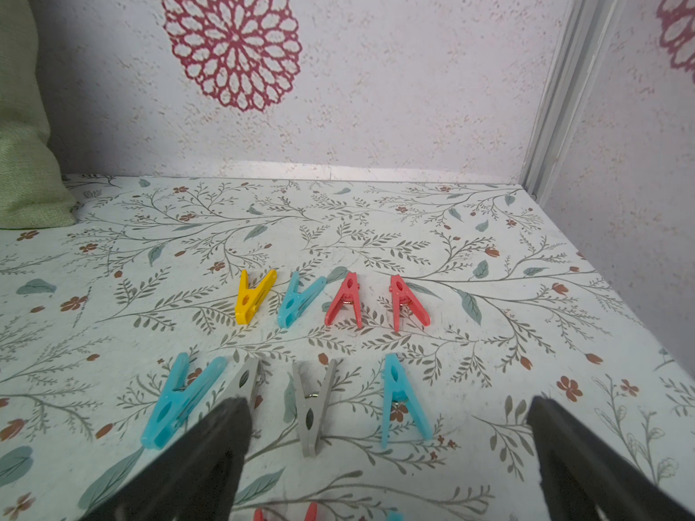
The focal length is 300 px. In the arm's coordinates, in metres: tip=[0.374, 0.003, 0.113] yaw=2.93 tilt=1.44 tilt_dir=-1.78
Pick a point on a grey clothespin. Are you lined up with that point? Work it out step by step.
Grey clothespin: pixel (309, 405)
Going straight down, the gripper lands: below the picture
Gap right in the picture ≈ -0.046 m
Gap up in the picture ≈ 0.052 m
Picture right, in the arm's axes = (cos(yaw), sin(yaw)) = (cos(2.93), sin(2.93)) = (-0.978, 0.210)
Picture up, in the arm's axes = (-sin(yaw), cos(yaw)) = (-0.210, -0.978)
Move = gap right · picture right + gap up · picture up = -0.046 · (-0.978, 0.210) + 0.052 · (-0.210, -0.978) = (0.034, -0.061) m
New position = tip + move = (0.374, 0.003) + (0.034, -0.061) = (0.408, -0.058) m
Distance to move = √(0.034² + (-0.061)²) = 0.070 m
Lined up (within 0.02 m)? 0.070 ≥ 0.02, so no
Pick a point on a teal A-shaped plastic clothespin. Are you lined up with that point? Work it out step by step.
Teal A-shaped plastic clothespin: pixel (396, 385)
Going straight down, the gripper lands: below the picture
Gap right in the picture ≈ 0.008 m
Gap up in the picture ≈ 0.068 m
Picture right, in the arm's axes = (cos(yaw), sin(yaw)) = (cos(2.93), sin(2.93)) = (-0.978, 0.210)
Picture up, in the arm's axes = (-sin(yaw), cos(yaw)) = (-0.210, -0.978)
Move = gap right · picture right + gap up · picture up = 0.008 · (-0.978, 0.210) + 0.068 · (-0.210, -0.978) = (-0.022, -0.065) m
New position = tip + move = (0.374, 0.003) + (-0.022, -0.065) = (0.352, -0.062) m
Distance to move = √((-0.022)² + (-0.065)²) = 0.069 m
Lined up (within 0.02 m)? 0.069 ≥ 0.02, so no
